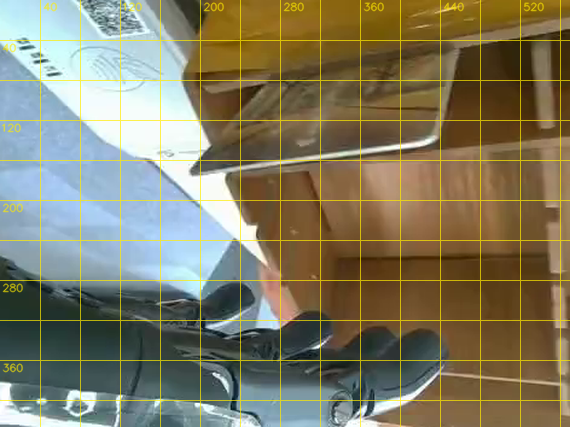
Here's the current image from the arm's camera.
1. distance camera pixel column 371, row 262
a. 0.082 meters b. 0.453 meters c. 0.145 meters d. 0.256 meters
d.
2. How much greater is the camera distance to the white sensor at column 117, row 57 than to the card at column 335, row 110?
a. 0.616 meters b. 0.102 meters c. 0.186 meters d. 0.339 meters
b.
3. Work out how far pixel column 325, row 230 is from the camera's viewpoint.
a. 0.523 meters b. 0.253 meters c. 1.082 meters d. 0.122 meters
b.
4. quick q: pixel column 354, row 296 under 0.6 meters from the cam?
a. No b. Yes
b.
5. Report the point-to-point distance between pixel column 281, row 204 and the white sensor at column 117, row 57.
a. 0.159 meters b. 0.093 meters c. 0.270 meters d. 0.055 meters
b.
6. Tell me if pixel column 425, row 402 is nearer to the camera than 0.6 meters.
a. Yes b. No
a.
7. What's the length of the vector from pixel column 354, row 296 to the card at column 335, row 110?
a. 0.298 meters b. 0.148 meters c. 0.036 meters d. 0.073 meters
b.
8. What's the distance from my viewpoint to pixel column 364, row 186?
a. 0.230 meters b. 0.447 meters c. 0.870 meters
a.
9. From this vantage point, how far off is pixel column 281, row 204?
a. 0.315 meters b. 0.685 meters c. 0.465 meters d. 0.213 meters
d.
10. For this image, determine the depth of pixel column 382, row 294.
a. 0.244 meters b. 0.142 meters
a.
